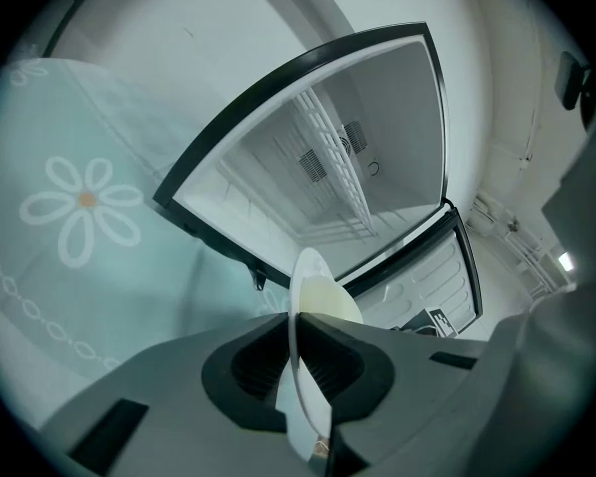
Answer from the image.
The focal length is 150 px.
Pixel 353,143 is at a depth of 34.7 cm.
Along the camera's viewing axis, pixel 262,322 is 8.8 cm out.
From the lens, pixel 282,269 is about 29.5 cm away.
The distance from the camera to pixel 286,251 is 35.7 cm.
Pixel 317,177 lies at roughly 39.5 cm from the camera.
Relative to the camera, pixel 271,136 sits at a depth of 29.7 cm.
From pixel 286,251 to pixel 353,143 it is 33.4 cm.
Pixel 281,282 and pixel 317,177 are 28.9 cm apart.
